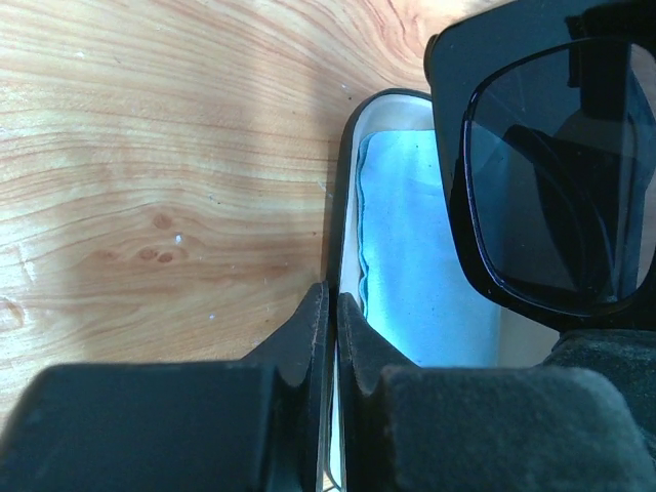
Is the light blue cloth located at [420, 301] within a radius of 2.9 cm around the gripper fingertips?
Nope
